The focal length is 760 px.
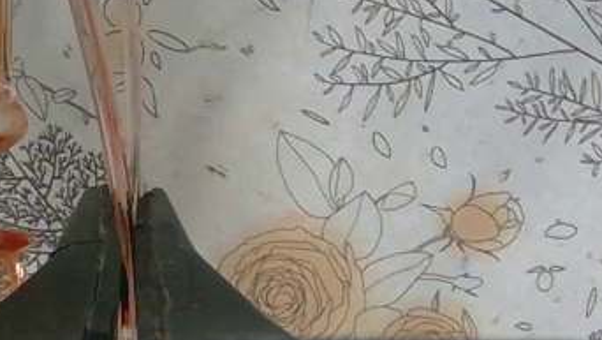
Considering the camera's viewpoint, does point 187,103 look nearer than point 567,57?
Yes

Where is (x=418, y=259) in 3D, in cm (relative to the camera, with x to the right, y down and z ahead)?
(2.9, 2.3, 21.3)

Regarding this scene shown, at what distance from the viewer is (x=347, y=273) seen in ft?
0.69

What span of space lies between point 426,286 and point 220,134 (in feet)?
0.23

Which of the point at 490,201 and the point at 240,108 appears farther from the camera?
the point at 490,201

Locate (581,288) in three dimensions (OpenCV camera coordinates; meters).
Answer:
(0.073, 0.031, 0.226)

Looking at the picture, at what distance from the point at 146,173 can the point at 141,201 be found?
0.06m

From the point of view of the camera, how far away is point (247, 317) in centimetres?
8.7

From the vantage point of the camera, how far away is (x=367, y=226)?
208mm

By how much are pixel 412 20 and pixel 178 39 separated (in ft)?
0.19

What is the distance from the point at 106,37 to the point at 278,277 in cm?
7.7

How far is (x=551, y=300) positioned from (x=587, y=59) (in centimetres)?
6.5

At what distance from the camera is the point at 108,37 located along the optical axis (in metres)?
0.18

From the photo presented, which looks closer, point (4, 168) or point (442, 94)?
point (4, 168)

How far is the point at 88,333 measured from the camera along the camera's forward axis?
0.08m

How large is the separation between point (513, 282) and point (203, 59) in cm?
10.2

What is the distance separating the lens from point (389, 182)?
0.21 metres

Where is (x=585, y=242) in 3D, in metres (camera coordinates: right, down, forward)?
(0.073, 0.018, 0.223)

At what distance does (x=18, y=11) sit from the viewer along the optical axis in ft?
0.57

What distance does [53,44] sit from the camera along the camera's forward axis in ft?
0.59

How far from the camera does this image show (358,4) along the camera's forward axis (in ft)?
0.64
